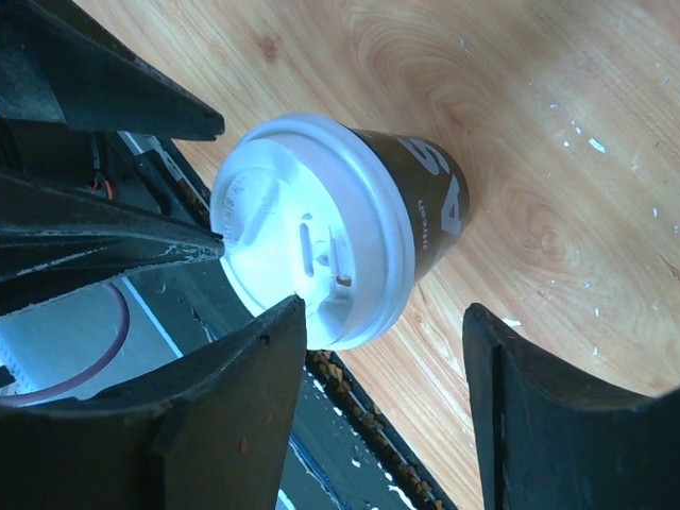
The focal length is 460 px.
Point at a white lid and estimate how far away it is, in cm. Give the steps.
Pixel: (310, 220)
Opposite edges: (265, 124), (359, 344)
Span in the image = sqrt((359 - 265)**2 + (344 - 124)**2) = 239 px
Real span ~ 8.5 cm
Depth = focal length * real span / span in the image = 460 * 8.5 / 239 = 16.4 cm
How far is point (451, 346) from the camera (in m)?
0.269
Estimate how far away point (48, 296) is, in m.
0.153
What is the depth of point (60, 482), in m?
0.049
